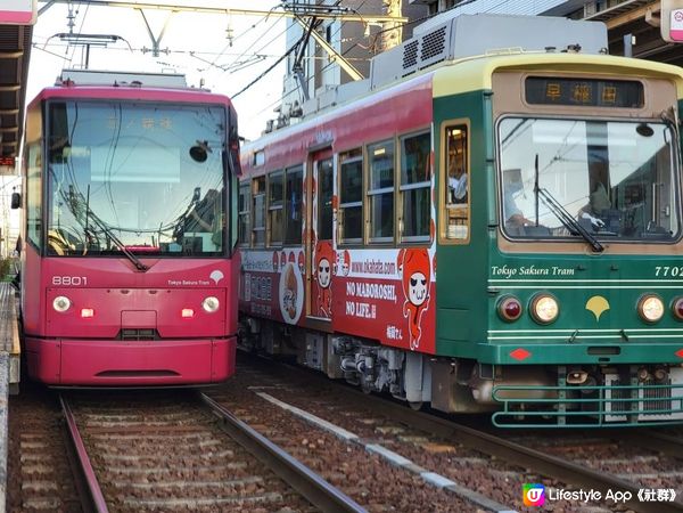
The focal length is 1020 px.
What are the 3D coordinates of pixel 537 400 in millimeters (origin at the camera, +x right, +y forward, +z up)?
(1538, 7980, -1128)

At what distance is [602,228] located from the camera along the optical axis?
841 centimetres

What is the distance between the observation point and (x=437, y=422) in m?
9.14

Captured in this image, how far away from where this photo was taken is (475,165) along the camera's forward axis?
8289 mm

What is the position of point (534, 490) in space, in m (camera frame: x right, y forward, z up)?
(1.28, 6.76, -1.55)

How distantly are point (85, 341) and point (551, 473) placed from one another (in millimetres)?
4877

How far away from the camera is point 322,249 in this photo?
1148 centimetres

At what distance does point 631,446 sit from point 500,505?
8.89 feet

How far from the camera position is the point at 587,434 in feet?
30.4

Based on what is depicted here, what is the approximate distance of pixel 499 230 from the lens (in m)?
8.17

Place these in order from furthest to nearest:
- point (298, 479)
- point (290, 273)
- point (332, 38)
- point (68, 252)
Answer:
point (332, 38) > point (290, 273) > point (68, 252) > point (298, 479)

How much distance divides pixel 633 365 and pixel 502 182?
6.23 feet

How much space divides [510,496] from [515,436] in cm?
233

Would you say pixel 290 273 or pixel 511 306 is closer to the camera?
pixel 511 306

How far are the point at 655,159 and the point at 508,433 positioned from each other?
2755 millimetres

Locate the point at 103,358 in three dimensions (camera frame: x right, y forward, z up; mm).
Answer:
(-2336, 9977, -998)

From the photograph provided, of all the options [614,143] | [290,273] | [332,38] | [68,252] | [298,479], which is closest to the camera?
[298,479]

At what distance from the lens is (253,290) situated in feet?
49.0

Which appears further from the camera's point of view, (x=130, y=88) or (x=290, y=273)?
(x=290, y=273)

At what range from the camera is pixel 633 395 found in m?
8.51

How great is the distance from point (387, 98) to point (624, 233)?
264 cm

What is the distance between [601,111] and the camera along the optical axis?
851cm

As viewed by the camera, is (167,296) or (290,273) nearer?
(167,296)
